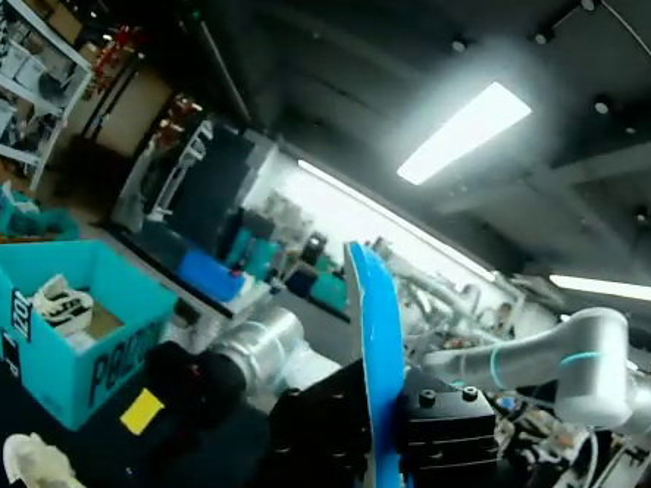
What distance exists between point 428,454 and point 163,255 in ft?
5.416

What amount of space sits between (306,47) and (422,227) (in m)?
2.859

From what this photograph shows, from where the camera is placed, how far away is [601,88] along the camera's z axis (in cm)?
122.3

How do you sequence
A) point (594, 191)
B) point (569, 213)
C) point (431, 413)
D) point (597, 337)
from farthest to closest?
point (569, 213)
point (594, 191)
point (597, 337)
point (431, 413)

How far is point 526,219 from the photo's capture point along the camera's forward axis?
3108 millimetres

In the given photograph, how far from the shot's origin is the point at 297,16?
244.7 centimetres

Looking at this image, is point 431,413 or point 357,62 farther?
point 357,62

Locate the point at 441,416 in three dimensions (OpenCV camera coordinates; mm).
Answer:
(28, 44, 67)

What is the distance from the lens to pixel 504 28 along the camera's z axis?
4.678 ft

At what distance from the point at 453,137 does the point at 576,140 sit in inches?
41.19

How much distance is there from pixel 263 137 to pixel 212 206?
2.918m

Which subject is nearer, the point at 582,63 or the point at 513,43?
the point at 582,63

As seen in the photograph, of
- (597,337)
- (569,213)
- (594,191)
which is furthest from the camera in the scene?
(569,213)

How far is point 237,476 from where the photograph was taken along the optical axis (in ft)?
1.423

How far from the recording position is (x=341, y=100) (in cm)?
338.9

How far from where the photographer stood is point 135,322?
0.514 metres

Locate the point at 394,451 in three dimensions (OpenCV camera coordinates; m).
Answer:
(0.018, 0.064, 0.078)

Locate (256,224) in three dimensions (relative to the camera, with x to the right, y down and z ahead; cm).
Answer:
(-47.5, -13.5, 209.3)

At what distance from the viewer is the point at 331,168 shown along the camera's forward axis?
432.5 cm

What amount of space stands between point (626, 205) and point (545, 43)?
1812 mm

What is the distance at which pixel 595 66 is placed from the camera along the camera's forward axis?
113.3 cm

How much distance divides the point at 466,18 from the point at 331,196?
10.332ft
